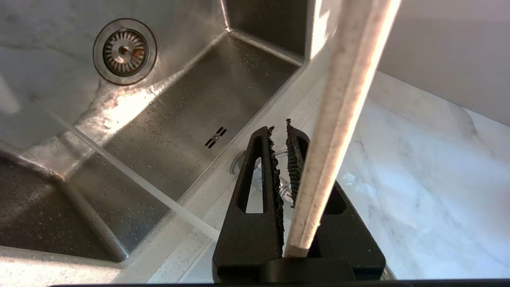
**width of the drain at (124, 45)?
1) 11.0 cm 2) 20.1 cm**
1) 11.0 cm

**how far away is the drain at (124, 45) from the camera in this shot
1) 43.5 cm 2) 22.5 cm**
1) 43.5 cm

